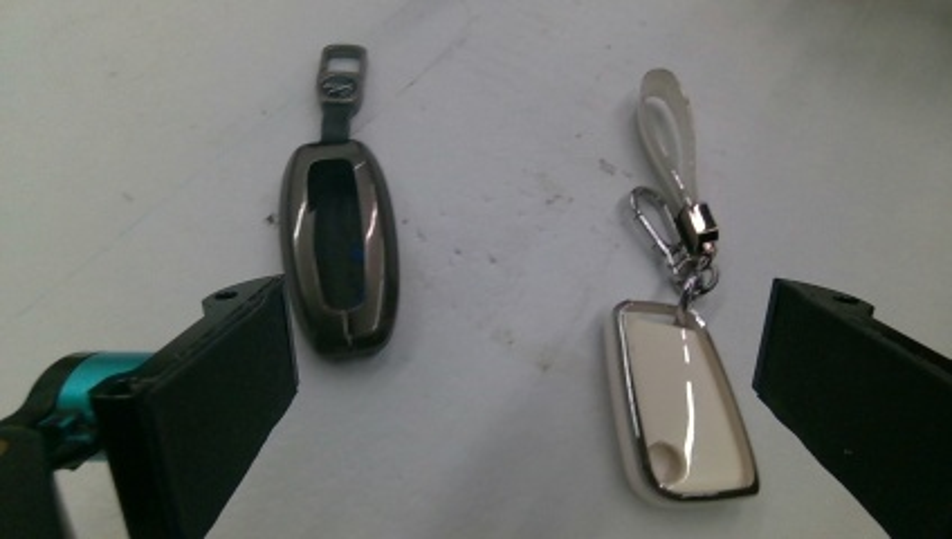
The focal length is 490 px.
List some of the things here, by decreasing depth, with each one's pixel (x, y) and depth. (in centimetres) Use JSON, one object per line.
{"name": "black key fob", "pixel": [337, 221], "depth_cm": 17.5}
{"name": "white key fob", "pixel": [681, 432], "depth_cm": 15.6}

